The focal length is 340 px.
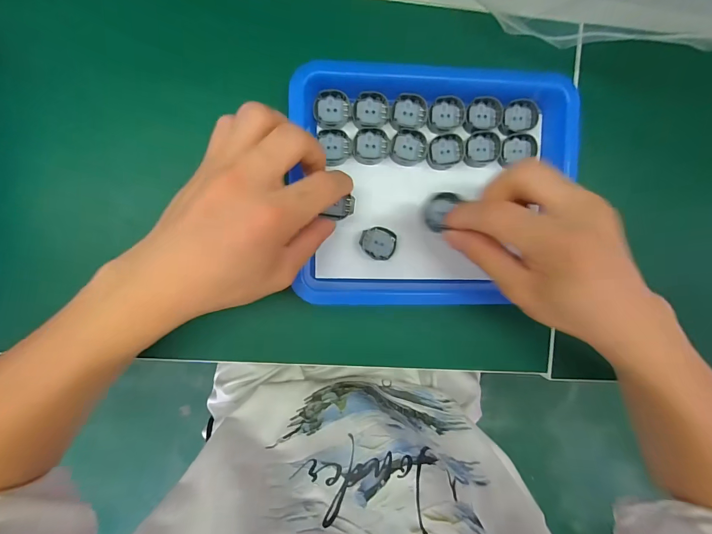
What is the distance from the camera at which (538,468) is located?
3.296 feet

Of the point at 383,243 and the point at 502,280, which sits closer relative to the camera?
the point at 502,280

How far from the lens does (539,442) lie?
1013 millimetres

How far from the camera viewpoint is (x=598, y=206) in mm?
168

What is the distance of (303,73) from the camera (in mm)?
243

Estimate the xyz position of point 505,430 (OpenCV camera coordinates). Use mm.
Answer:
(469, 514, 1077)

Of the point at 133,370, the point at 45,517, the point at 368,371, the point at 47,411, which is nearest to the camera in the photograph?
the point at 47,411

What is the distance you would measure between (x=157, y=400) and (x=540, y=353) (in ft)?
3.43

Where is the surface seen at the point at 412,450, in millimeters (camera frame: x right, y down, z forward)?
(42, 138, 258)

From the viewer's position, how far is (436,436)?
31.5 centimetres

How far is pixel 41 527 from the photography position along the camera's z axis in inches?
8.44

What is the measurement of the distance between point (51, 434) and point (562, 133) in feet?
1.33

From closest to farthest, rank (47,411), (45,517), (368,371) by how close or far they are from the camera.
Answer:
(47,411) → (45,517) → (368,371)

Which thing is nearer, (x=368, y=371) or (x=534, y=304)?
(x=534, y=304)

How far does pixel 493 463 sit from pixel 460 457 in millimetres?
31

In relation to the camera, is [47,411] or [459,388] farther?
[459,388]

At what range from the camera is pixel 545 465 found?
1001 mm

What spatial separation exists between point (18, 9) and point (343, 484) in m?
0.48

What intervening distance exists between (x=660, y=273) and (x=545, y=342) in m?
0.50

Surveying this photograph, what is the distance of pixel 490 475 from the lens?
292 millimetres

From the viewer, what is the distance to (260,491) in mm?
239

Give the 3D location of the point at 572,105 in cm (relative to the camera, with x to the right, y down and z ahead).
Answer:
(16.2, -12.1, 25.7)

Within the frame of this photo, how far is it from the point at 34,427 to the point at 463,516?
258mm
